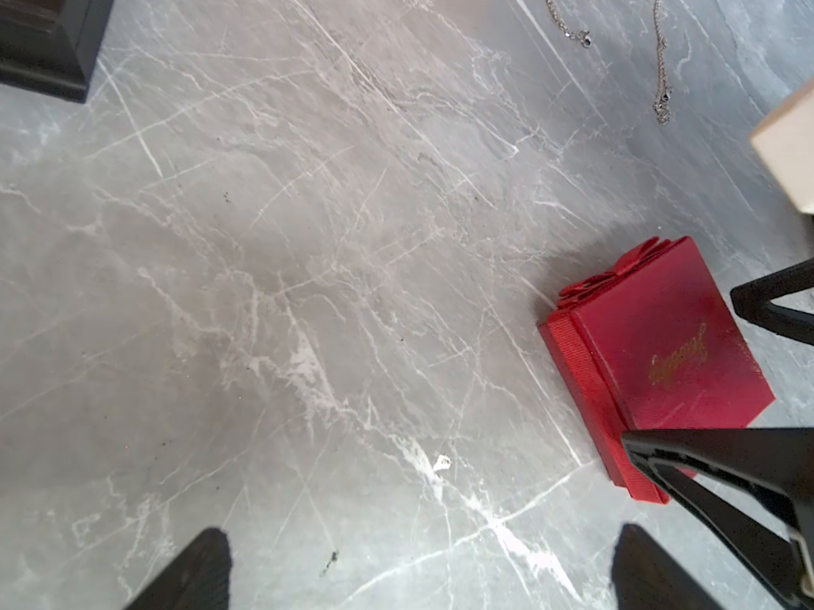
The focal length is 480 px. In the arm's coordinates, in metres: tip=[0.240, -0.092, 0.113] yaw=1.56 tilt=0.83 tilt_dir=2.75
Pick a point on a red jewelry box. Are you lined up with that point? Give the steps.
Red jewelry box: at (643, 336)
Going straight down, the gripper lands at: (324, 493)
Gap right in the picture ≈ 0.130 m
Gap up in the picture ≈ 0.059 m
Picture right, in the arm's axes = (cos(yaw), sin(yaw)) = (cos(1.56), sin(1.56)) = (0.011, 1.000)
Picture up, in the arm's axes = (-sin(yaw), cos(yaw)) = (-1.000, 0.011)
Move = gap right · picture right + gap up · picture up = 0.130 · (0.011, 1.000) + 0.059 · (-1.000, 0.011) = (-0.058, 0.131) m
Target = tip + move = (0.240, -0.092) + (-0.058, 0.131) = (0.182, 0.039) m
Length of the move = √((-0.058)² + 0.131²) = 0.143 m
Lined up (within 0.02 m)? 0.143 ≥ 0.02, so no
